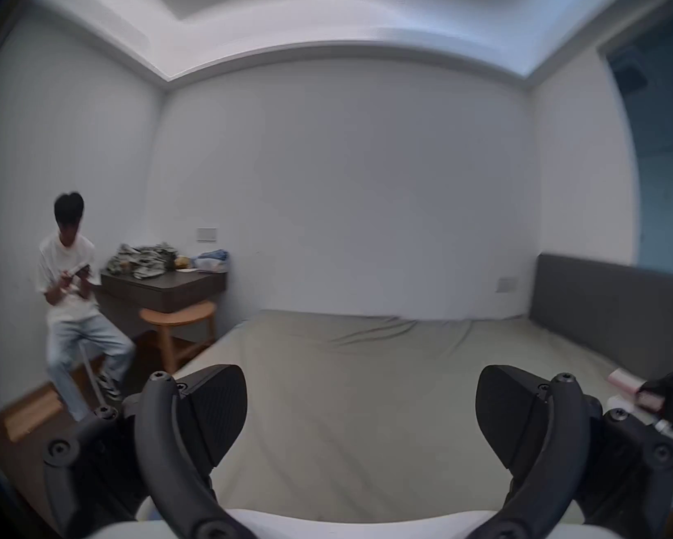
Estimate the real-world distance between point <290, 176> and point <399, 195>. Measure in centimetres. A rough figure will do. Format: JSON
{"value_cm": 73}
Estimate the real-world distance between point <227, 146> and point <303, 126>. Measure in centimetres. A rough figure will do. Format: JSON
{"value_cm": 59}
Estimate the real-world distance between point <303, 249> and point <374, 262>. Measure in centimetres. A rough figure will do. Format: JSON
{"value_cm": 46}
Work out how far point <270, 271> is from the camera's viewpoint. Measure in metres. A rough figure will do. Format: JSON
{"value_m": 1.54}
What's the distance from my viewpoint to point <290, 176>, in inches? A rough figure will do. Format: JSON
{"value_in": 57}
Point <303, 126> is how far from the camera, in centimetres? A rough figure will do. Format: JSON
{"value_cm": 139}
